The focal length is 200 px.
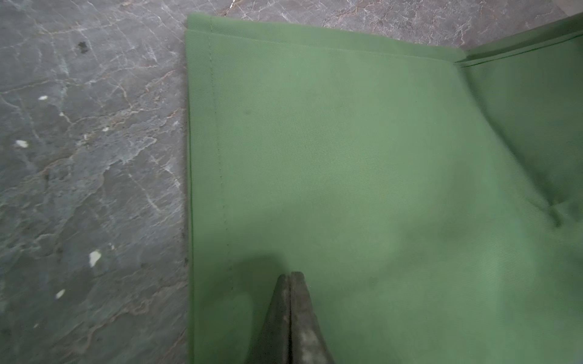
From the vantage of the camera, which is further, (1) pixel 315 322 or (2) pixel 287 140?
(2) pixel 287 140

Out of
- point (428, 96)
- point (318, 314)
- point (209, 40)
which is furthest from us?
point (428, 96)

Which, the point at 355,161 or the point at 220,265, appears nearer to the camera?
the point at 220,265

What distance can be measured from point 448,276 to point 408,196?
1.69 inches

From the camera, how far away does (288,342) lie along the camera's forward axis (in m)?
0.067

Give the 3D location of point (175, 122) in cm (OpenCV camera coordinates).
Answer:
(-7.1, -3.0, 12.5)

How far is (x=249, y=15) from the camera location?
0.541 ft

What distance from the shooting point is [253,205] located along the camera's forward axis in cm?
11.3

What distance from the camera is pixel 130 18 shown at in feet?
0.471

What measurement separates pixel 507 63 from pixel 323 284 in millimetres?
223

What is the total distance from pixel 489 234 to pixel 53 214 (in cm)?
23.6

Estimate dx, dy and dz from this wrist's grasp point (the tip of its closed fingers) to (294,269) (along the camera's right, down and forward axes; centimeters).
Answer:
(0.2, -0.4, 1.0)

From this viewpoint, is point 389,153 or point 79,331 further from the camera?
point 389,153

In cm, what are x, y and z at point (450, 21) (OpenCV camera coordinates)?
(18.4, -16.5, 23.4)

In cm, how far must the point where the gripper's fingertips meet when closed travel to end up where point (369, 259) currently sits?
4.3

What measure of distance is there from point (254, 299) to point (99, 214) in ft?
0.288

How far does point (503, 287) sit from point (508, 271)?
0.011 m

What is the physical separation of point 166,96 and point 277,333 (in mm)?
136

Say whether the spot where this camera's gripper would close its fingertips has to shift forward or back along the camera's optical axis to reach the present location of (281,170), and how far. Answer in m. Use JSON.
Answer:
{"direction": "forward", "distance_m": 0.022}

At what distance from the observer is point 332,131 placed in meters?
0.130

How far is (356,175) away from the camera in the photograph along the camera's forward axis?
0.122m

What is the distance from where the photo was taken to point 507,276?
11.4 centimetres

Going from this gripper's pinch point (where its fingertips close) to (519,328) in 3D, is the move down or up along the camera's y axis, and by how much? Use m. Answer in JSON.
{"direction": "down", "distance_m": 0.024}

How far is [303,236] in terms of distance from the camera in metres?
0.109

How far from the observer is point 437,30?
0.221 metres

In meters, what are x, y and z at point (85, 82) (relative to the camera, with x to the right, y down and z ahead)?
(-0.124, -0.052, 0.123)

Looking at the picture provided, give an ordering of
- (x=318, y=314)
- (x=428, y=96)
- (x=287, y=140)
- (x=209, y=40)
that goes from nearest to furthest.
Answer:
(x=318, y=314), (x=287, y=140), (x=209, y=40), (x=428, y=96)
